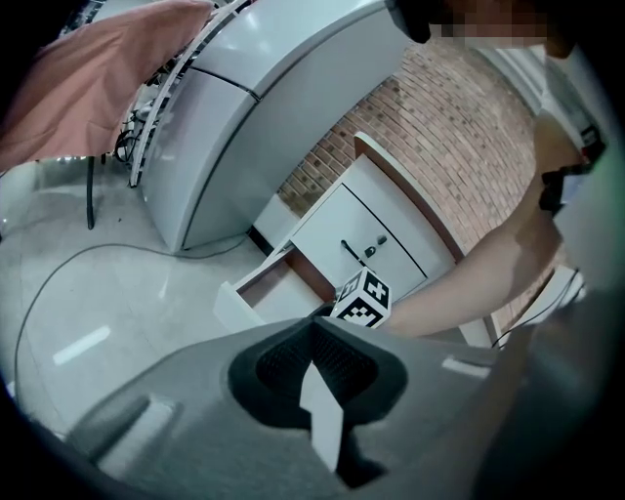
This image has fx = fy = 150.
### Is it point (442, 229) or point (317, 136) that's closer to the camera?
Point (442, 229) is closer.

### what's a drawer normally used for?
storing things

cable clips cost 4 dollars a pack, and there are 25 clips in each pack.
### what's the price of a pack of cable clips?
4 dollars

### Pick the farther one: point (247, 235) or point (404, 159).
I'd go with point (247, 235).

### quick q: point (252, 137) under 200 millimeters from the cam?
No.

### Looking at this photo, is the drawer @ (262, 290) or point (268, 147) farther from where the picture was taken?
My answer is point (268, 147).

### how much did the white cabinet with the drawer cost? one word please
unknown

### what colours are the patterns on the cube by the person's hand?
black and white

